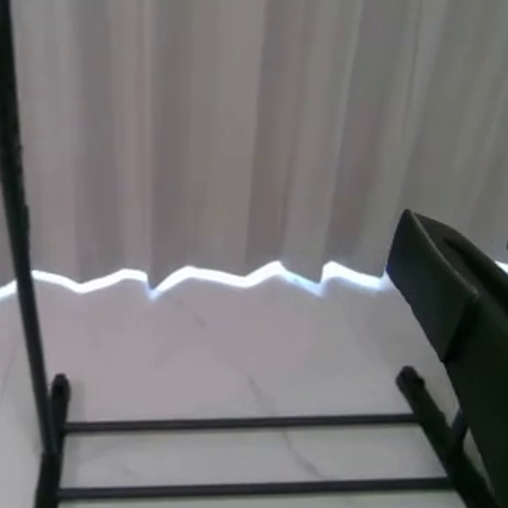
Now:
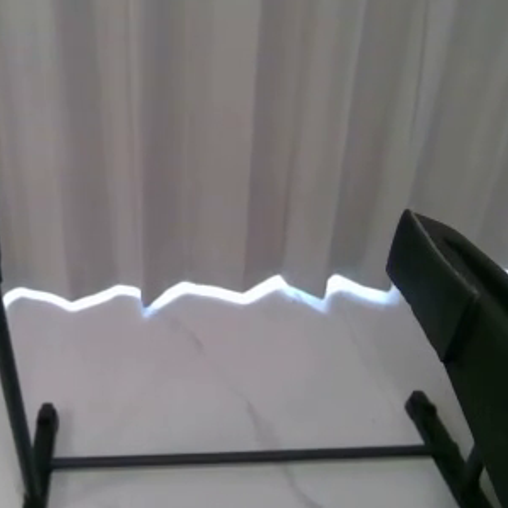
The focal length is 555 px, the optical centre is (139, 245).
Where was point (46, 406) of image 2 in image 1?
[60, 377]
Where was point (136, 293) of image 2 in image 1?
[142, 276]
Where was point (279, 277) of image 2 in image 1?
[278, 263]
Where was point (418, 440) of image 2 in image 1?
[407, 409]
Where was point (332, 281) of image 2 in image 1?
[327, 267]
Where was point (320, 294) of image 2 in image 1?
[316, 279]
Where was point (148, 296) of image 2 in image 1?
[154, 279]
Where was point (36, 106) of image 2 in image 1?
[52, 95]
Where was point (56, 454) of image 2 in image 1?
[70, 419]
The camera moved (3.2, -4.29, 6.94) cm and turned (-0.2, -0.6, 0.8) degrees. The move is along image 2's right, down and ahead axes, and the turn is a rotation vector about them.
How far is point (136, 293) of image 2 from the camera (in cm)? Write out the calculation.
Same point in image 1: (142, 276)
Lens distortion: small
Corrected for the turn = (142, 276) rotated by (0.2, 0.6, -0.8) degrees = (148, 274)
Shift in y = 274 − 293 = -19 px
Pixels from centre = 274 − 245 = 29 px
Depth = (focal length × move down − pixels from centre × move ahead) / shift = (555 × (-4.29) − 29 × 6.94) / (-19) = (-2380.95 − 201.26) / (-19) = -2582.21 / (-19) = 135.9 cm
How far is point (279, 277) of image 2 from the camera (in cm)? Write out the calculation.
Same point in image 1: (278, 263)
Lens distortion: small
Corrected for the turn = (278, 263) rotated by (0.2, 0.6, -0.8) degrees = (284, 259)
Shift in y = 259 − 277 = -18 px
Pixels from centre = 259 − 245 = 14 px
Depth = (focal length × move down − pixels from centre × move ahead) / shift = (555 × (-4.29) − 14 × 6.94) / (-18) = (-2380.95 − 97.16) / (-18) = -2478.11 / (-18) = 137.7 cm
